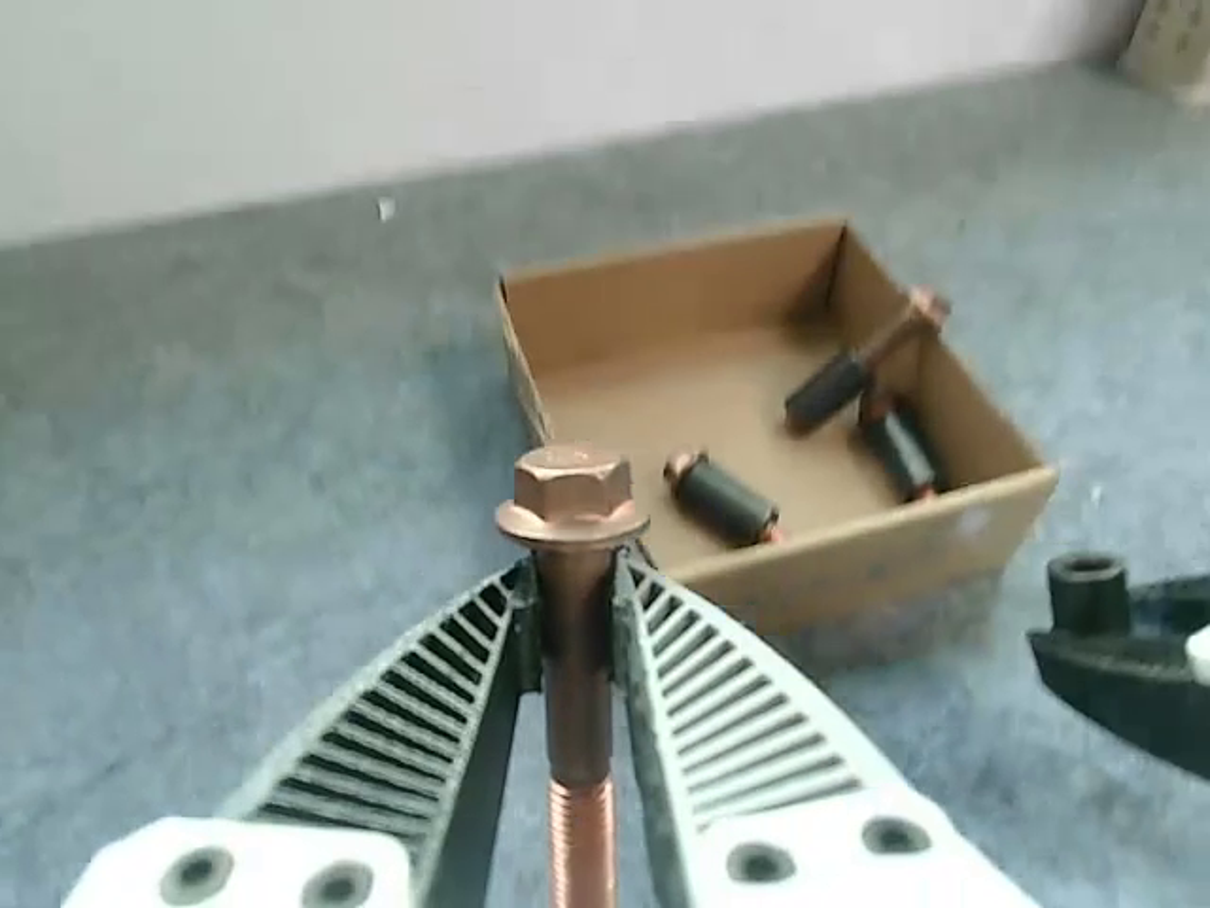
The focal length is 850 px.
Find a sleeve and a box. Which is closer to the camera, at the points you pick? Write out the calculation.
Sleeve: at (1088, 585), depth ~ 20.6 cm
Box: at (889, 540), depth ~ 25.2 cm
Depths: 20.6 < 25.2
Answer: sleeve
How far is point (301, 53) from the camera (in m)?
0.401
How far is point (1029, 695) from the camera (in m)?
0.271
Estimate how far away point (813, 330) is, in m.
0.378
